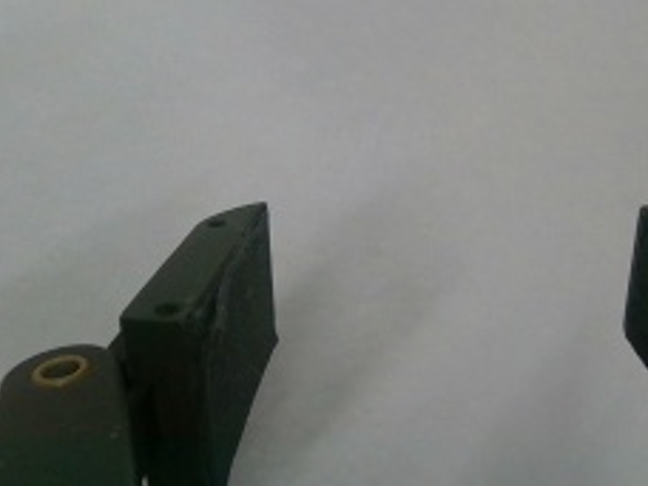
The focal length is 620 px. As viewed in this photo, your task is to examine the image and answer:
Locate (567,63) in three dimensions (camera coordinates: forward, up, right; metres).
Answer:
(0.193, 0.058, 0.079)

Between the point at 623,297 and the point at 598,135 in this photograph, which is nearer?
the point at 623,297

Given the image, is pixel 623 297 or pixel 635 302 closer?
pixel 635 302

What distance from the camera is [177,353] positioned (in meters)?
0.069

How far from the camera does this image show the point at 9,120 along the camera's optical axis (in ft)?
0.455

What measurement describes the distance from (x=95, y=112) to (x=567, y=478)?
5.33 inches

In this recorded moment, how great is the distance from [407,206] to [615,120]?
0.277 feet

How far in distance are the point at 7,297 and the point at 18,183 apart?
0.081ft

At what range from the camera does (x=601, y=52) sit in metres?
0.200

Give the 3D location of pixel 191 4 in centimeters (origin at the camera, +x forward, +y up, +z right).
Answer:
(16.4, 6.2, -3.4)

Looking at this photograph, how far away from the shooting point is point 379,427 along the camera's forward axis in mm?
130

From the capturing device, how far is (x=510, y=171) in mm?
168

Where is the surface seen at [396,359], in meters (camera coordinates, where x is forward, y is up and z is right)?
(0.137, -0.026, 0.016)

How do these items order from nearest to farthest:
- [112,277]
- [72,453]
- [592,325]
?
1. [72,453]
2. [112,277]
3. [592,325]

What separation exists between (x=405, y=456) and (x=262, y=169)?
0.238 ft

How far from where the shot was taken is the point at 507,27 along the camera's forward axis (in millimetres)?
193

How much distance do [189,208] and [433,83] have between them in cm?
7.9

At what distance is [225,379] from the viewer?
7.8 cm

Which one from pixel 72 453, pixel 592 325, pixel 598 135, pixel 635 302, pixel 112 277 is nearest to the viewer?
pixel 72 453

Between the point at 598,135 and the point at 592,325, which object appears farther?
the point at 598,135

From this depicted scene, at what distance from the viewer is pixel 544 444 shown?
13.7 centimetres

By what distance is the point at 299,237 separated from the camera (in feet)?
0.472

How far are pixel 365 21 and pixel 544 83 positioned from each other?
0.059 m
